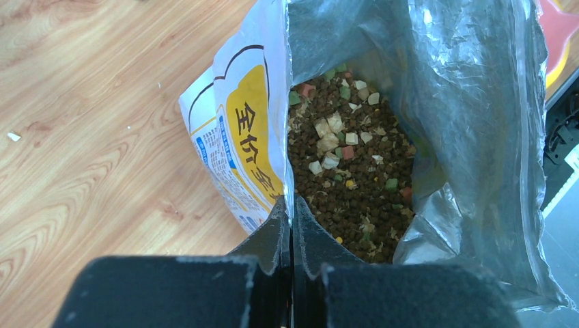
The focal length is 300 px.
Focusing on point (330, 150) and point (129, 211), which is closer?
point (330, 150)

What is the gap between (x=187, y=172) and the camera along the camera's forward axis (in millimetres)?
375

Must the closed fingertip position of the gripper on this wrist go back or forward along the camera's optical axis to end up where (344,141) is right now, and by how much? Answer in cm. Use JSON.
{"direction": "forward", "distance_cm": 17.1}

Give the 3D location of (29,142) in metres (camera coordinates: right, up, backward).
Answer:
(-0.312, 0.028, -0.342)

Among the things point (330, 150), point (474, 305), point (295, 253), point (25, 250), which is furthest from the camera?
point (25, 250)

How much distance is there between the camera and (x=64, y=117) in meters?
0.348

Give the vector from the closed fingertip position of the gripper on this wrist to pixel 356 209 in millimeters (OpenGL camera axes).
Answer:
(70, -30, -178)

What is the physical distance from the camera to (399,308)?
30mm

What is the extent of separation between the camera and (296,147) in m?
0.324

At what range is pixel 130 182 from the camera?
36.3cm

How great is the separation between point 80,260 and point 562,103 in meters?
0.732

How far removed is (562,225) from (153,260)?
0.645 m

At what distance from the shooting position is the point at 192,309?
0.030 m

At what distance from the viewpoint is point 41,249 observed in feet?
1.139

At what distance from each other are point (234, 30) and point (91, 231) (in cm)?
30.9

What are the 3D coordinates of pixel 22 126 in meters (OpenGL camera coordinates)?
(-0.318, 0.047, -0.341)

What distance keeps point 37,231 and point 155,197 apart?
13.7cm

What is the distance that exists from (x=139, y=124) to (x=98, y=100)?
55mm

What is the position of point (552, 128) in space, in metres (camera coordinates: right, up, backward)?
(0.415, 0.062, -0.470)

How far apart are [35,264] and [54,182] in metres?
0.101

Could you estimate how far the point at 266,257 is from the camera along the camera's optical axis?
7.6cm

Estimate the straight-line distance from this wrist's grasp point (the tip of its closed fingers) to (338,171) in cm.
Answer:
18.2

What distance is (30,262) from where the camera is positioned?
345mm

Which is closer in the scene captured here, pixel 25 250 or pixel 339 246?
pixel 339 246

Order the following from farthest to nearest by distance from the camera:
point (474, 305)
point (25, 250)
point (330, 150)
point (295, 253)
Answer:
point (25, 250) > point (330, 150) > point (295, 253) > point (474, 305)

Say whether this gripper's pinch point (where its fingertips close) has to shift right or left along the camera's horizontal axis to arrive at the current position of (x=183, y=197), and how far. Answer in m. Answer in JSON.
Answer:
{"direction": "left", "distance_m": 0.141}

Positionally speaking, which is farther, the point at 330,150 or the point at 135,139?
the point at 135,139
